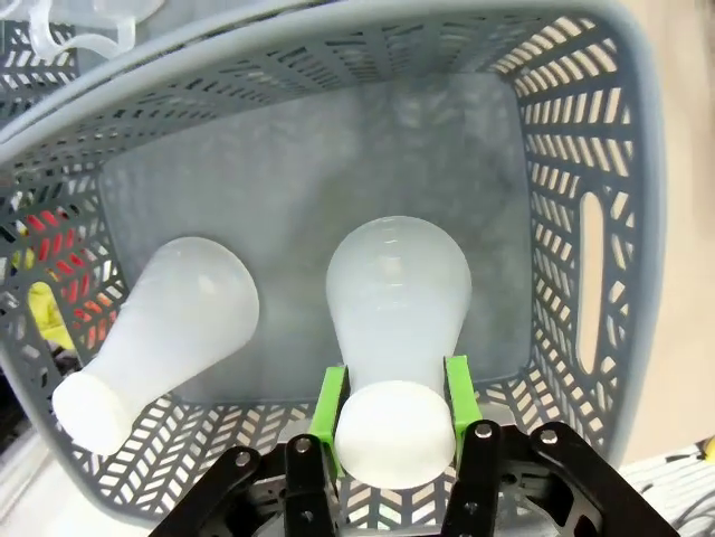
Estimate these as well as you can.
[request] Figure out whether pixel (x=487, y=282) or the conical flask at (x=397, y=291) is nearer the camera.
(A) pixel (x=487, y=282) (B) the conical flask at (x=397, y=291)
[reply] (B)
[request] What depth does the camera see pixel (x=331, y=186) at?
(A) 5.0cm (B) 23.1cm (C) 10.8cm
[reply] (B)
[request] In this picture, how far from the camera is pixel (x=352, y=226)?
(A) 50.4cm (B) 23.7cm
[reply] (B)
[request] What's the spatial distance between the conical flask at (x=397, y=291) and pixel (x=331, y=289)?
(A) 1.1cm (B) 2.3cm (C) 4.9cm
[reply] (C)
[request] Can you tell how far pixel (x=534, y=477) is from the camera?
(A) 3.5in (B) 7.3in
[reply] (A)
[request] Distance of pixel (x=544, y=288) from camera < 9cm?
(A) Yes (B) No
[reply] (B)
